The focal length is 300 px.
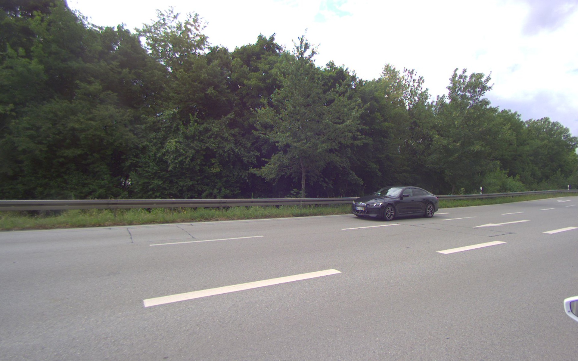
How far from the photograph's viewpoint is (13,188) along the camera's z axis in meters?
17.4

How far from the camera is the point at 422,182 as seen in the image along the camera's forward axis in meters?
34.1

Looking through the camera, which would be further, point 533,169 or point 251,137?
point 533,169

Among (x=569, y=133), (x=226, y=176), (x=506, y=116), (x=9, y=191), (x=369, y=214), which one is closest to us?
(x=369, y=214)

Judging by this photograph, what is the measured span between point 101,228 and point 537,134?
211 ft

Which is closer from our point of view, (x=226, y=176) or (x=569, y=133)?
(x=226, y=176)

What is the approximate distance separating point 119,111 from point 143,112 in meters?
1.80

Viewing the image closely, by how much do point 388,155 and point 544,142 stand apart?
38.0 metres

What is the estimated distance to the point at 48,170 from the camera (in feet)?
59.2

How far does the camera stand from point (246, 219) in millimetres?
11515

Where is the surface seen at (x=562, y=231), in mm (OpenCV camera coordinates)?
(8680, 1507, 9495)

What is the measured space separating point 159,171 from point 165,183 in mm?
828

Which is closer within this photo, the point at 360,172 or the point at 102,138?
the point at 102,138

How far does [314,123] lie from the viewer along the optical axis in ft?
56.2

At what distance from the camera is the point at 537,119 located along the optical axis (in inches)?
2064

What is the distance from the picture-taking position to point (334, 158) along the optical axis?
1835cm

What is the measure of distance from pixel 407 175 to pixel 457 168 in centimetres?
577

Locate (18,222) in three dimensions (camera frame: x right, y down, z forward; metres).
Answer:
(-8.16, 1.15, 8.87)

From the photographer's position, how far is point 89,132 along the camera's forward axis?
17686 millimetres

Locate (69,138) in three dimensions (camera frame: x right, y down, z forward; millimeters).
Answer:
(-13796, -2661, 18492)

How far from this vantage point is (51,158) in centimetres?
1758

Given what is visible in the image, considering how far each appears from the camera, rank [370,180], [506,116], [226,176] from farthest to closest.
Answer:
[506,116] > [370,180] > [226,176]

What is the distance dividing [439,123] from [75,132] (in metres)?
32.3
